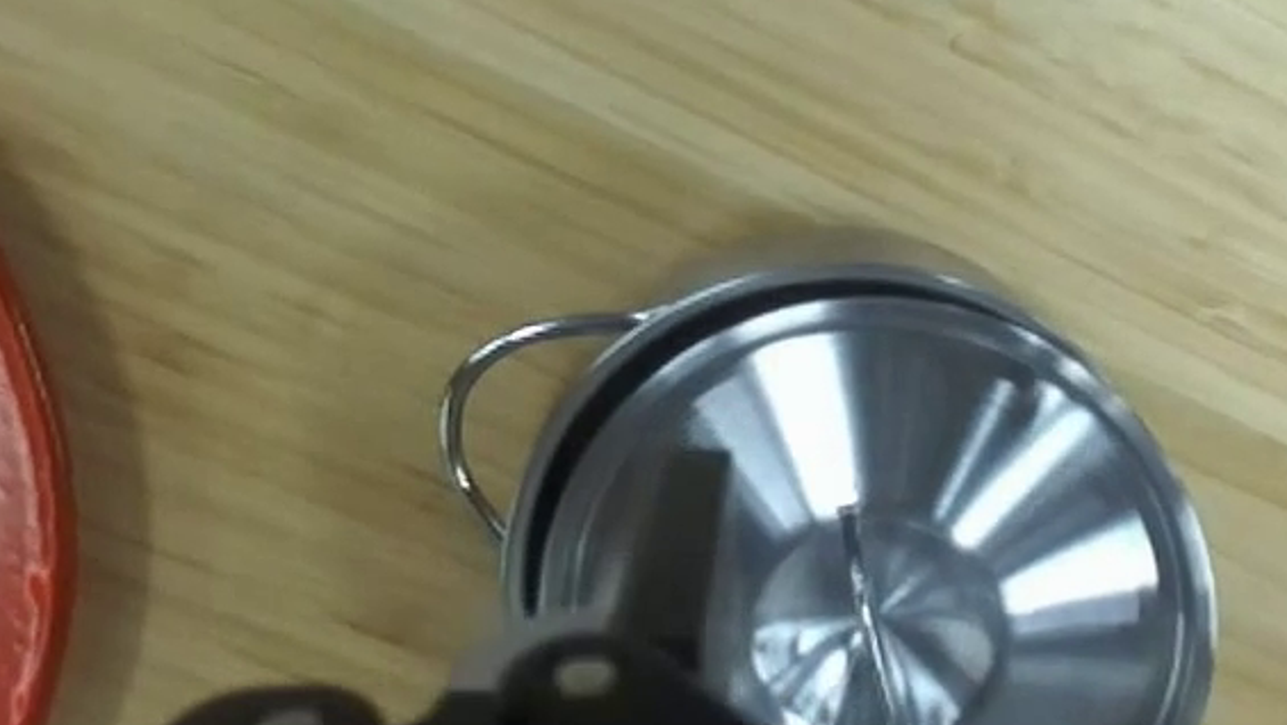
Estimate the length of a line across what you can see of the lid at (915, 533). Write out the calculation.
Actual span ≈ 12.6 cm
Edge pixels: (630, 390), (1209, 680)
Apparent span = √((1209 − 630)² + (680 − 390)²) = 648 px
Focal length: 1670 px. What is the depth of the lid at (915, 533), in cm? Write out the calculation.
Distance = focal length × actual span / apparent span = 1670 × 12.6 / 648 = 32.5 cm
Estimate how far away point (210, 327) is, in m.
0.330
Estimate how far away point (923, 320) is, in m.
0.308
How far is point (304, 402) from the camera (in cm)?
33.7
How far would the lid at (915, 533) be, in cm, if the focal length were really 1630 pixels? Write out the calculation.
Distance = focal length × actual span / apparent span = 1630 × 12.6 / 648 = 31.7 cm
